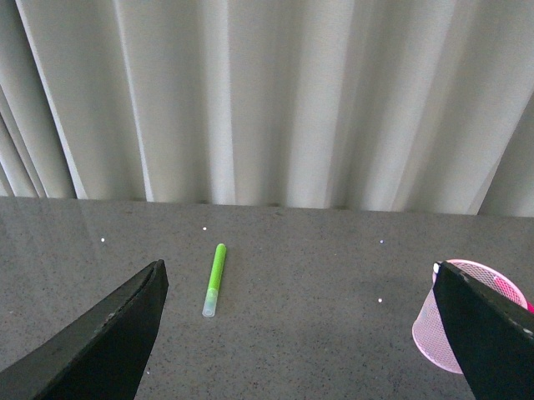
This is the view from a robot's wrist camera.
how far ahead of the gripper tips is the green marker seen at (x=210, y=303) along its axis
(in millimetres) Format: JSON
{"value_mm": 233}

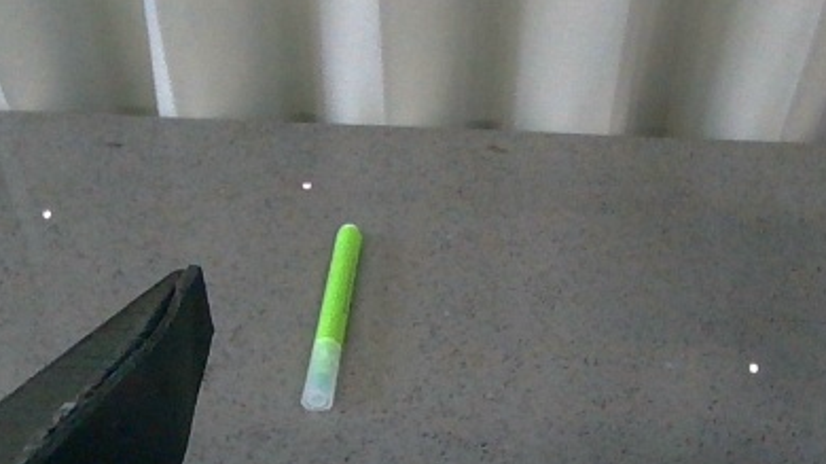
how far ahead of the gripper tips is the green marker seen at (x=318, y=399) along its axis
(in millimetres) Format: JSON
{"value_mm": 224}

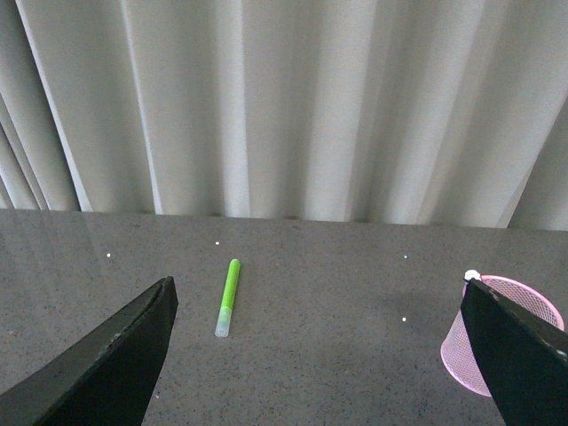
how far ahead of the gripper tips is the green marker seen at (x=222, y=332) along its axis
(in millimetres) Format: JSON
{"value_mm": 224}

